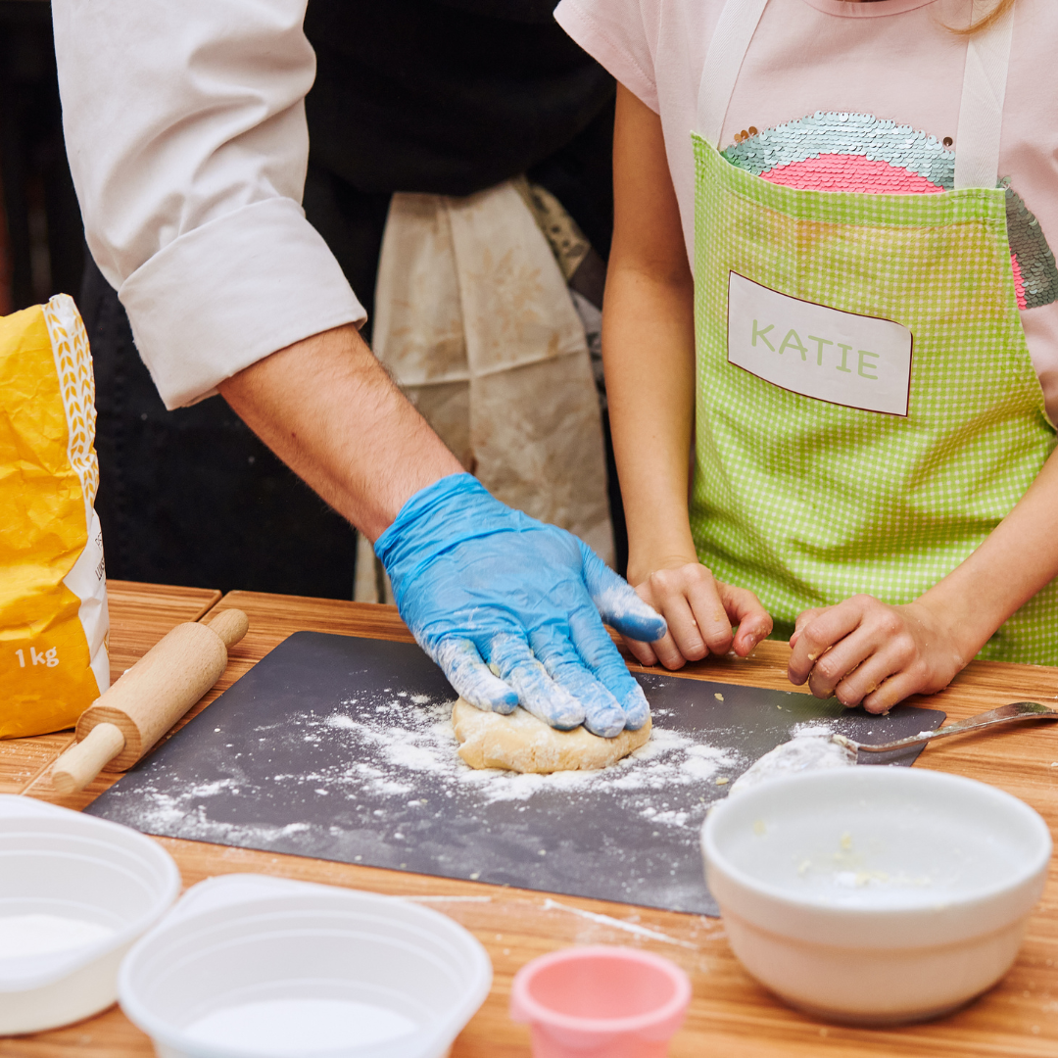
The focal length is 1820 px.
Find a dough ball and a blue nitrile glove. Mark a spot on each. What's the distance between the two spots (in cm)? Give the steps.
Dough ball: pixel (534, 743), depth ≈ 105.2 cm
Blue nitrile glove: pixel (516, 609), depth ≈ 114.7 cm
Gap across the image ≈ 7.4 cm
Depth gap = 114.7 - 105.2 = 9.5 cm
Distance = √(gap across the image² + depth gap²) = √(7.4² + 9.5²) = 12.0 cm
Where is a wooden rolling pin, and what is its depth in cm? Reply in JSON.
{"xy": [149, 698], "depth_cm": 107.2}
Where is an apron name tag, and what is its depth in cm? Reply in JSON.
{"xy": [819, 348], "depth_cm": 125.9}
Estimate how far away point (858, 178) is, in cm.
123.6
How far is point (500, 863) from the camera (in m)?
0.952
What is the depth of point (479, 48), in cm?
153.6
